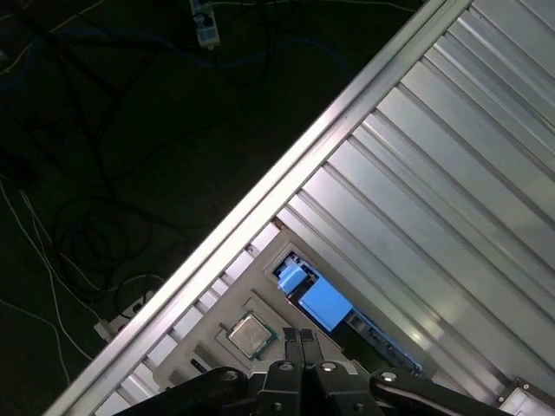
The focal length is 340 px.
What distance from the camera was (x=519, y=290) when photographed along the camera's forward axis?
364 mm

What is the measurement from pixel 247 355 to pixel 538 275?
1.045 ft

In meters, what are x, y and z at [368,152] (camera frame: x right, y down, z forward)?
(0.097, -0.065, 0.367)

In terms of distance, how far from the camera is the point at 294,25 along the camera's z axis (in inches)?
48.46

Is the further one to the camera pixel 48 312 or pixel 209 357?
pixel 48 312

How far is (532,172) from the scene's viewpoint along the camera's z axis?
0.368m

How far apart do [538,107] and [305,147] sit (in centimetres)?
26.1

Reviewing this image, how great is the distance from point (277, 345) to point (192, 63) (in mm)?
1132

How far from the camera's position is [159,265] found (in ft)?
3.884

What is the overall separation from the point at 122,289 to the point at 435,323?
109.2 centimetres

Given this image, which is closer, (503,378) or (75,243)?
(503,378)

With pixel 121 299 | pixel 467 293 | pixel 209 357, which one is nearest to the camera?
pixel 209 357

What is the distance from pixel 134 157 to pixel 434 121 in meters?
1.068

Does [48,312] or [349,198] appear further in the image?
[48,312]

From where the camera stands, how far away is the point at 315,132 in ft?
1.201

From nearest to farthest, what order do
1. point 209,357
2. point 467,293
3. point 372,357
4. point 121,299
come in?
point 372,357, point 209,357, point 467,293, point 121,299

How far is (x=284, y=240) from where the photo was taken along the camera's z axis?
1.161ft

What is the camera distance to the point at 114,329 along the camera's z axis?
114.9 cm

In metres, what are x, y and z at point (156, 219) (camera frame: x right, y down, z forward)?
(-0.421, 0.025, 1.190)

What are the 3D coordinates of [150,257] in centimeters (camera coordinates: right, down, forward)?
(-44.0, 15.7, 118.5)

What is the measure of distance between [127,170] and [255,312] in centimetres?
102.1

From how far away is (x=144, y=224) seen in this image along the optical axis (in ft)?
3.902

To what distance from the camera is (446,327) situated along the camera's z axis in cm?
36.0
